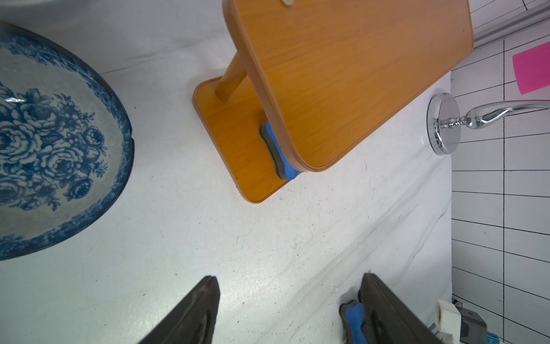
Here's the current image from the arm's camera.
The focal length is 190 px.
the blue floral bowl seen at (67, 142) range from camera: 147 mm.
TCP centering move for the blue floral bowl: Left: 165 mm / up: 41 mm.
